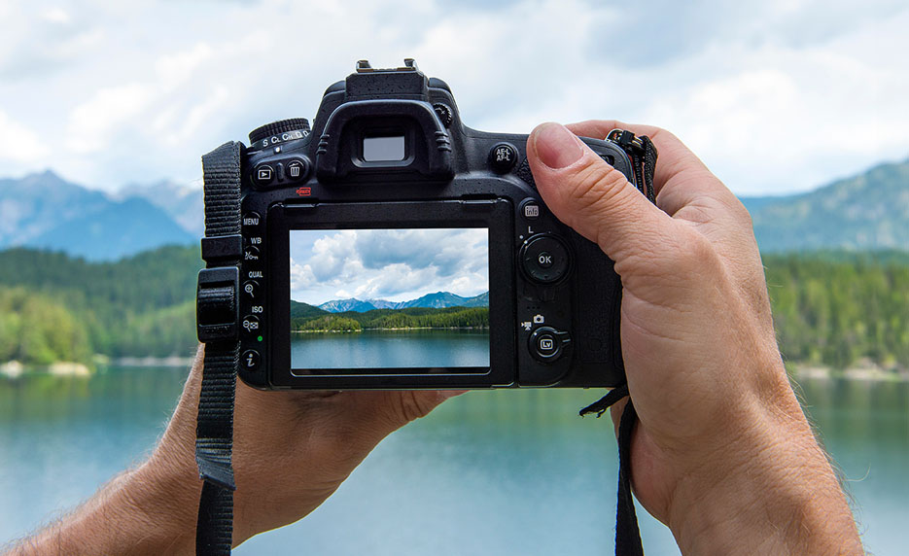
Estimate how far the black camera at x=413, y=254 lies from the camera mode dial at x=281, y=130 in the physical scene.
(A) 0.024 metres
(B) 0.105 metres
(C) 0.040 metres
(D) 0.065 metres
D

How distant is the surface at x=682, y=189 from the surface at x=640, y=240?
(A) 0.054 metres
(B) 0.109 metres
A

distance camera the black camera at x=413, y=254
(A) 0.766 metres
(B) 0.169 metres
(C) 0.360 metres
C

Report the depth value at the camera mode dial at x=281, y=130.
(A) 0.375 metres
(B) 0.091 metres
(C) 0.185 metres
A

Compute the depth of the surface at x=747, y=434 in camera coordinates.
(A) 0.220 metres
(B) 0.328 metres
B

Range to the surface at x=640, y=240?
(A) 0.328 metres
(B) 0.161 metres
A

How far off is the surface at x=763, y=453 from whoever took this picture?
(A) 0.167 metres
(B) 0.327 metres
B

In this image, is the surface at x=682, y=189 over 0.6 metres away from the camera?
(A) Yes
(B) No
B

